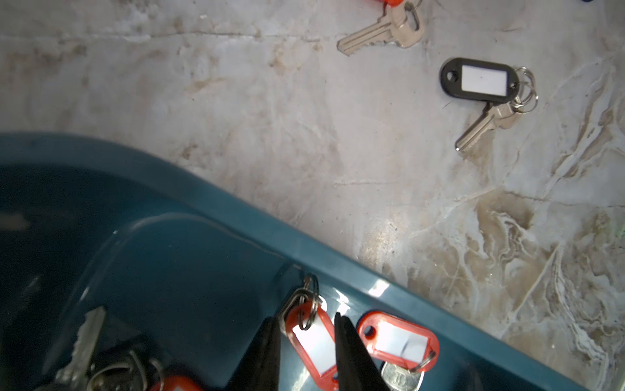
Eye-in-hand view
### If this photo were placed immediately to the left of another photo, would the white insert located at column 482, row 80 be closer to the join than to this photo's outer edge?
yes

### Imagine arms parked at each side of the frame. Which arm, left or right, would need to stretch less to reach the white insert?
right

